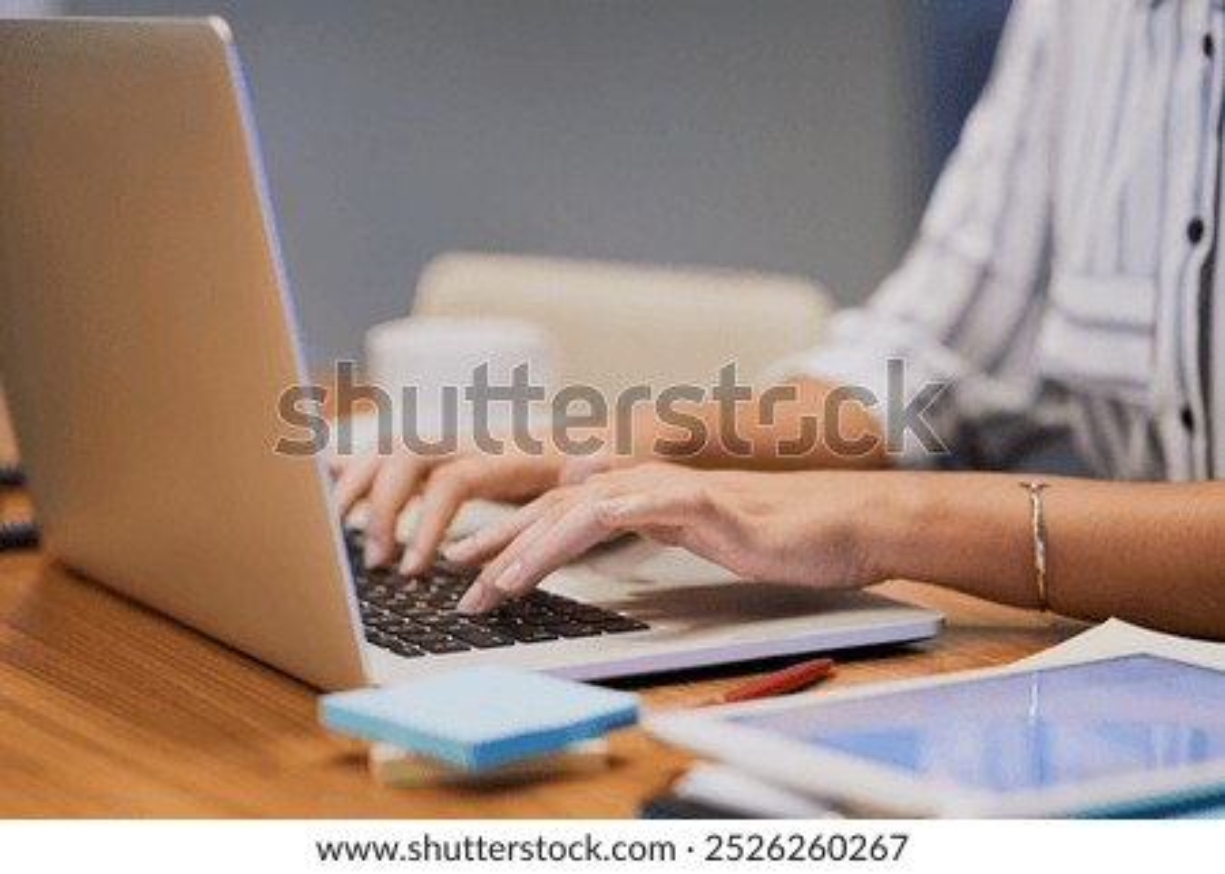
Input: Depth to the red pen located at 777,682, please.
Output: Around 120.4 cm
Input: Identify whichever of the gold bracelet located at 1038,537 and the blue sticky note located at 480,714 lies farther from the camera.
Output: The gold bracelet
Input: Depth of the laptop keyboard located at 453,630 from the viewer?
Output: Around 126.2 cm
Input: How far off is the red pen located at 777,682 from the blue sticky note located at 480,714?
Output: Around 14.4 cm
